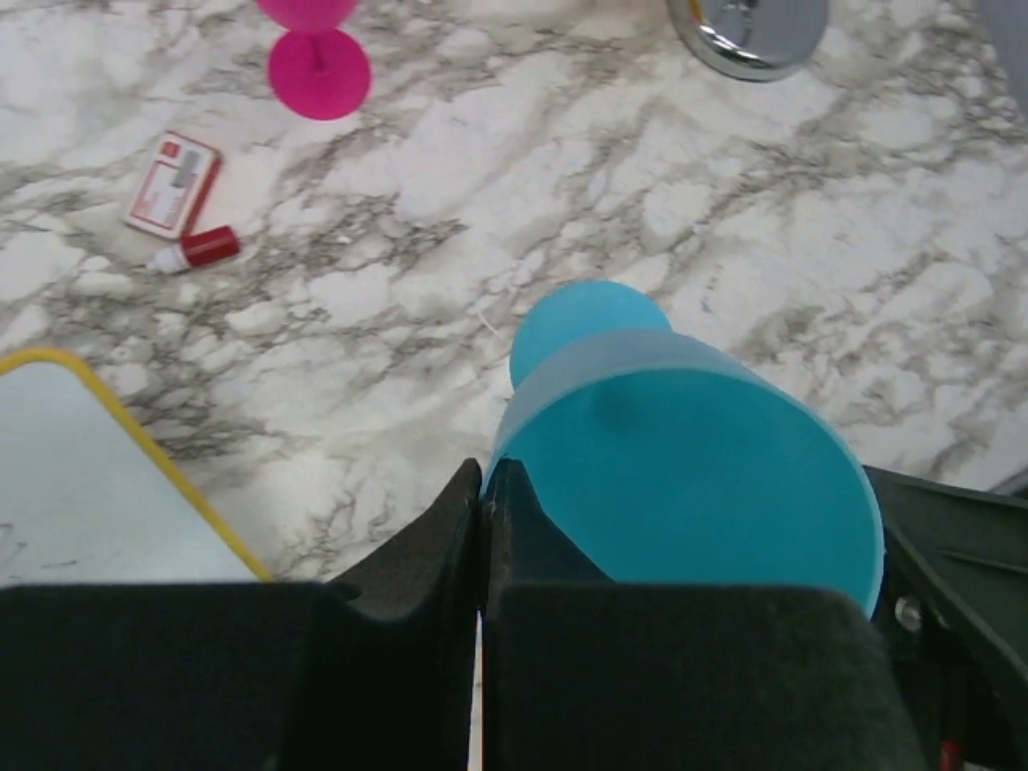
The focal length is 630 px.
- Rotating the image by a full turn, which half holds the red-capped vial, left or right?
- left
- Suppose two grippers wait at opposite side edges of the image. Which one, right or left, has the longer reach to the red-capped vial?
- right
